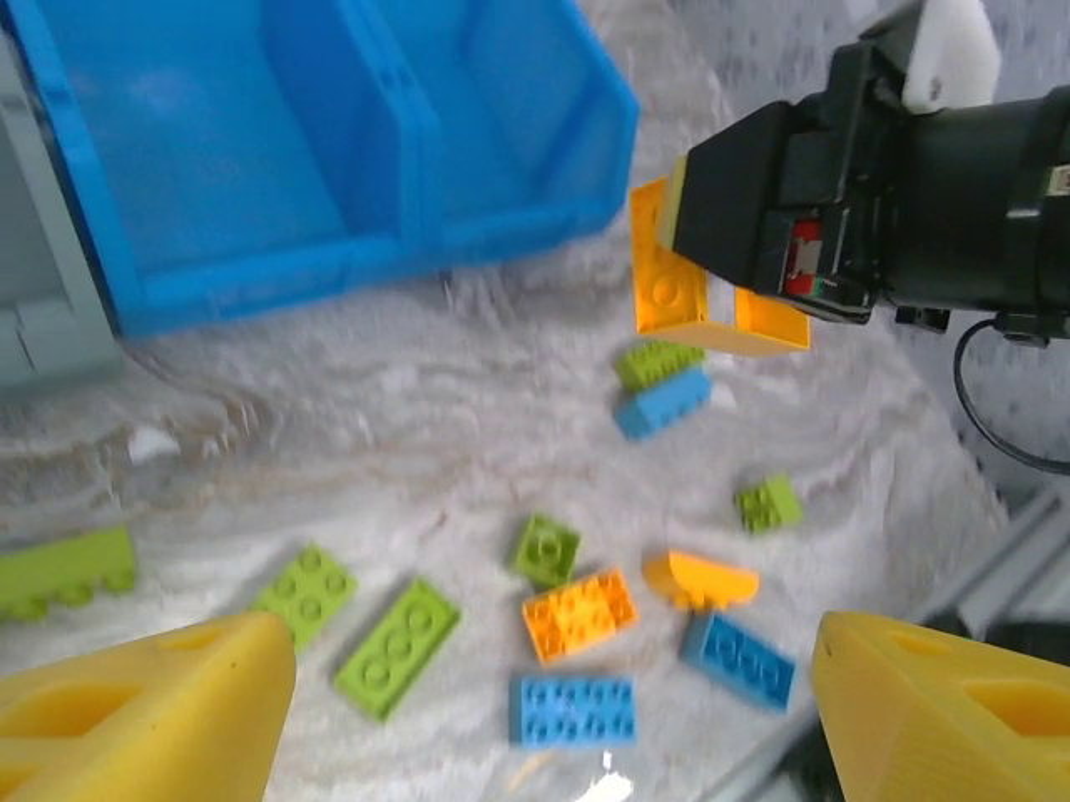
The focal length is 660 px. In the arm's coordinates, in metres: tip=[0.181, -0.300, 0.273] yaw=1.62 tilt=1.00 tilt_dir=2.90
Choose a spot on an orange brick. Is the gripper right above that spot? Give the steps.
Orange brick: pixel (579, 614)
Where the gripper would land: (326, 719)
Gap right in the image ≈ 0.122 m
Gap up in the image ≈ 0.053 m
Image right, in the arm's axes = (cos(yaw), sin(yaw)) = (cos(1.62), sin(1.62)) = (-0.049, 0.999)
Image up, in the arm's axes = (-sin(yaw), cos(yaw)) = (-0.999, -0.049)
Move = gap right × image right + gap up × image up = 0.122 × (-0.049, 0.999) + 0.053 × (-0.999, -0.049) = (-0.059, 0.119) m
Target = tip + move = (0.181, -0.300) + (-0.059, 0.119) = (0.122, -0.181) m
Length of the move = √((-0.059)² + 0.119²) = 0.133 m
Lined up (within 0.02 m)? 0.133 ≥ 0.02, so no
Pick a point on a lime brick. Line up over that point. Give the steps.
Lime brick: pixel (397, 645)
Where the gripper would land: (326, 719)
Gap right in the image ≈ 0.028 m
Gap up in the image ≈ 0.033 m
Image right, in the arm's axes = (cos(yaw), sin(yaw)) = (cos(1.62), sin(1.62)) = (-0.049, 0.999)
Image up, in the arm's axes = (-sin(yaw), cos(yaw)) = (-0.999, -0.049)
Move = gap right × image right + gap up × image up = 0.028 × (-0.049, 0.999) + 0.033 × (-0.999, -0.049) = (-0.034, 0.026) m
Target = tip + move = (0.181, -0.300) + (-0.034, 0.026) = (0.147, -0.274) m
Length of the move = √((-0.034)² + 0.026²) = 0.043 m
Lined up before moving (within 0.02 m)? 0.043 ≥ 0.02, so no
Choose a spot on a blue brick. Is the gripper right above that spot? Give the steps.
Blue brick: pixel (574, 709)
Where the gripper would land: (326, 719)
Gap right in the image ≈ 0.118 m
Gap up in the image ≈ 0.006 m
Image right, in the arm's axes = (cos(yaw), sin(yaw)) = (cos(1.62), sin(1.62)) = (-0.049, 0.999)
Image up, in the arm's axes = (-sin(yaw), cos(yaw)) = (-0.999, -0.049)
Move = gap right × image right + gap up × image up = 0.118 × (-0.049, 0.999) + 0.006 × (-0.999, -0.049) = (-0.012, 0.118) m
Target = tip + move = (0.181, -0.300) + (-0.012, 0.118) = (0.169, -0.182) m
Length of the move = √((-0.012)² + 0.118²) = 0.119 m
Lined up (within 0.02 m)? 0.119 ≥ 0.02, so no
